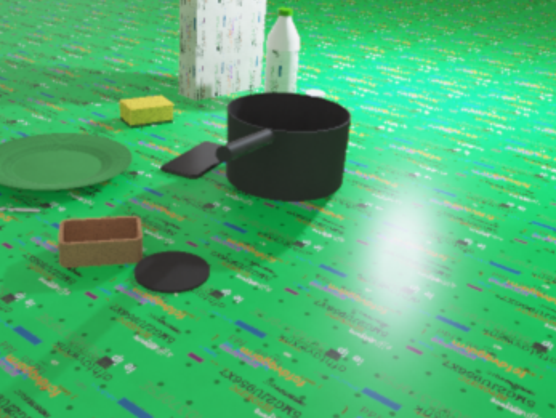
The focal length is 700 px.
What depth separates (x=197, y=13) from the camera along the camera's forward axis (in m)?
1.40

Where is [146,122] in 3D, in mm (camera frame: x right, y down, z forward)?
(-250, -165, 1322)

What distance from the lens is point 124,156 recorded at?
1153 millimetres

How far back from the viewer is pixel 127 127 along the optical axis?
4.322 feet

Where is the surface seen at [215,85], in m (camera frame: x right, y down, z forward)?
(-0.136, -0.269, 1.508)

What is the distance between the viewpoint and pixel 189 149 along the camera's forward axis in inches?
47.85

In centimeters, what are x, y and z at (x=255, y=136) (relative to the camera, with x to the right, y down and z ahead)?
(-3.1, -10.0, 96.2)

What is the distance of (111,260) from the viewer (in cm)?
87.9

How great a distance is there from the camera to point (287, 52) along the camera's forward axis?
4.718 feet

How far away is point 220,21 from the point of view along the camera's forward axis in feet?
4.76

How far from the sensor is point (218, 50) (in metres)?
1.48

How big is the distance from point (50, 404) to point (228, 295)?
24.4 cm

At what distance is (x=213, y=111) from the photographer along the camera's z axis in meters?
1.43
